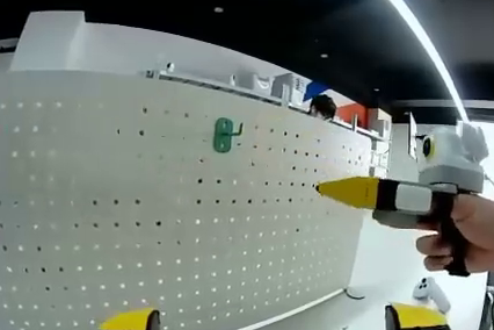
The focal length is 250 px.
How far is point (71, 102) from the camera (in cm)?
18.0
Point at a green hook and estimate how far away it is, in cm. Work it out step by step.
Position in the image: (226, 134)
Endpoints: (220, 153), (231, 119)
Span in pixels = sqrt((231 - 220)**2 + (153 - 119)**2) = 36 px
Physical span ~ 4.6 cm
Depth = focal length * physical span / span in pixels = 250 * 4.6 / 36 = 31.9 cm
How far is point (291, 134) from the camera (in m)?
0.373
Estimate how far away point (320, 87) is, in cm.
378.4
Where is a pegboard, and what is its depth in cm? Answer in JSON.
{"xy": [129, 238], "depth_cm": 24.8}
